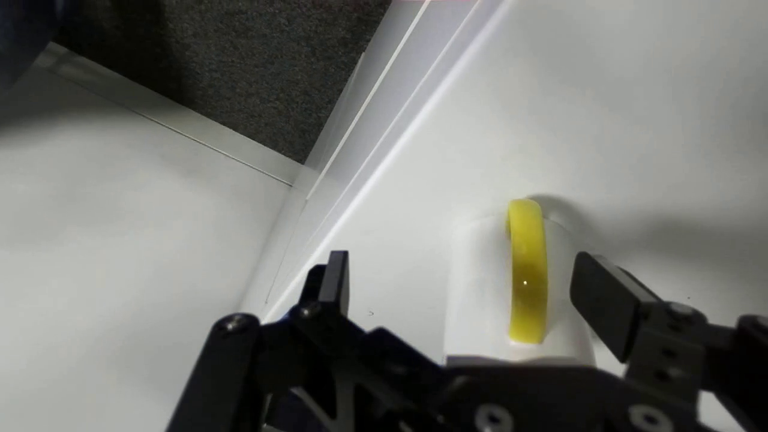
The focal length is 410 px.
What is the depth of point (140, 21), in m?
1.182
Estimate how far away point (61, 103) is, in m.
1.238
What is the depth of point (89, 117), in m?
1.253
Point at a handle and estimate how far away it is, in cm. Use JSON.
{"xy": [528, 273], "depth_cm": 18.3}
